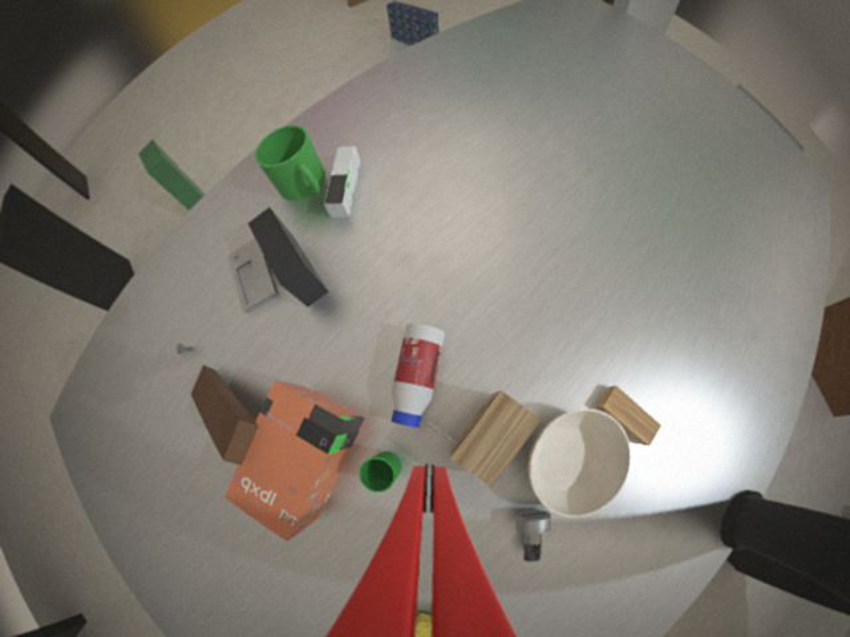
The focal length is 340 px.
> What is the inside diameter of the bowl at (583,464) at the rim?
0.108 meters
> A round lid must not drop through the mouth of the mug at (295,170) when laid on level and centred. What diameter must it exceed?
0.070 meters
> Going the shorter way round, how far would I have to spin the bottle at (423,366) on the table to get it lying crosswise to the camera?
78 deg
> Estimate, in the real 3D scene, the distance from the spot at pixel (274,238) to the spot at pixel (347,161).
0.156 meters
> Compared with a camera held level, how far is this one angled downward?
74 deg
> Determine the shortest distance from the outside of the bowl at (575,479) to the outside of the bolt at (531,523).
0.010 meters
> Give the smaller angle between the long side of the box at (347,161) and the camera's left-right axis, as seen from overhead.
87 deg
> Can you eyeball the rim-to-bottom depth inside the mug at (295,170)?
0.075 meters
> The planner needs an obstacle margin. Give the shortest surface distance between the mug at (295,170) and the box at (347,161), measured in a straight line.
0.012 meters
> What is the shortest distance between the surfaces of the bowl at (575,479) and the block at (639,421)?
0.016 meters
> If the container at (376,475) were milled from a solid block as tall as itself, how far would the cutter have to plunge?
0.049 meters
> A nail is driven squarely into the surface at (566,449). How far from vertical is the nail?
0 deg
